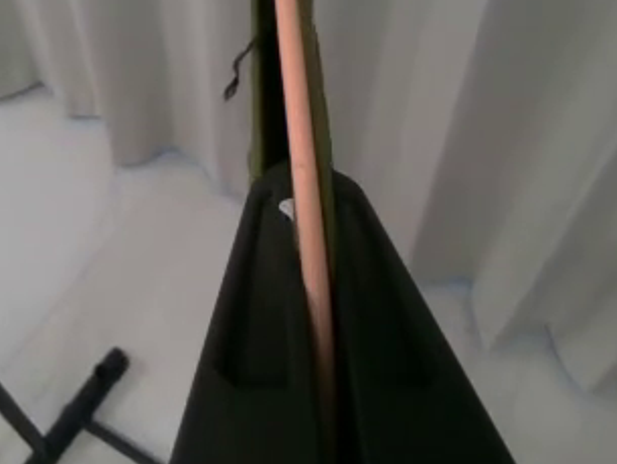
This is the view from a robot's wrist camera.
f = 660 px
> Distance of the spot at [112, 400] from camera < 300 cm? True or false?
True
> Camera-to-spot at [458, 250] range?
The spot at [458, 250] has a depth from the camera of 115.5 cm.
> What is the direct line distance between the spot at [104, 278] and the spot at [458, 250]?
From the spot at [104, 278] to the spot at [458, 250] it is 65.6 cm.
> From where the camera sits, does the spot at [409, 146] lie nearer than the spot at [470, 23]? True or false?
False
